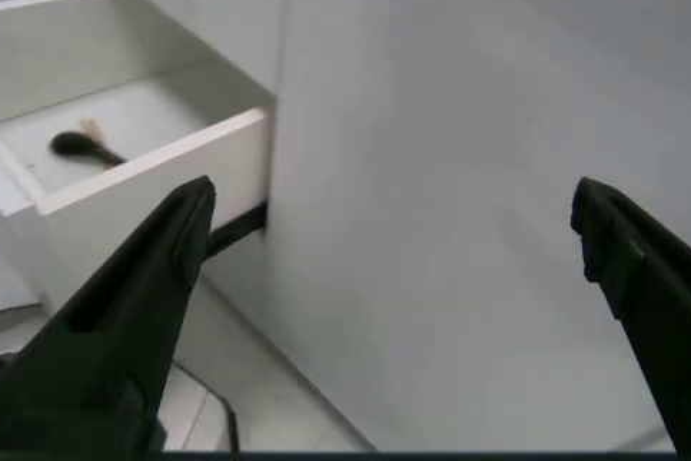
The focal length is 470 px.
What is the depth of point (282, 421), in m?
0.69
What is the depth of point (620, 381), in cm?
30.5
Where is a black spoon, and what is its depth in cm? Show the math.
Pixel: (72, 143)
Opposite edges: (52, 141), (114, 152)
Size in the image = sqrt((114 - 52)^2 + (152 - 141)^2) = 63 px
Real size ≈ 7.6 cm
Depth = focal length * real size / size in the image = 470 * 7.6 / 63 = 56.7 cm
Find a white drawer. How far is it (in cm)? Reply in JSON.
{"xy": [30, 65], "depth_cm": 56.3}
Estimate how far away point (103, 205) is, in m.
0.37
